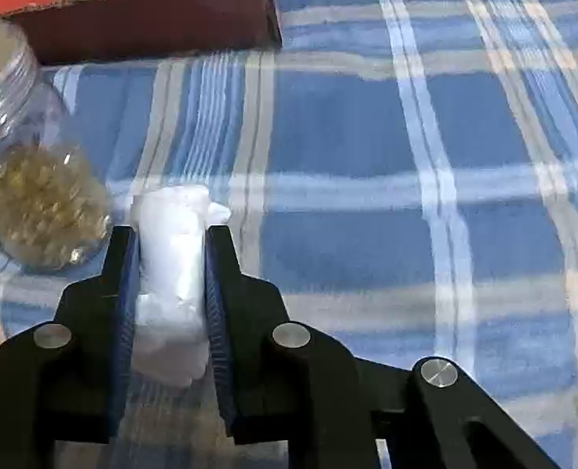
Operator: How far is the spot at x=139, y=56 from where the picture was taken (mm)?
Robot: ~201mm.
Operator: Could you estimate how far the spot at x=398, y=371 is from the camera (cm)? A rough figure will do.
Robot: ~8cm.
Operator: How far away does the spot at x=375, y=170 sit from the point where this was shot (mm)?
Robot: ~171mm.
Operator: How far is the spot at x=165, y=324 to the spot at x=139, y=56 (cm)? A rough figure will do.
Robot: ~14cm.
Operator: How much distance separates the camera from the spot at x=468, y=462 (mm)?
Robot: ~59mm.
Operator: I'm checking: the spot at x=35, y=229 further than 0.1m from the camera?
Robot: Yes.
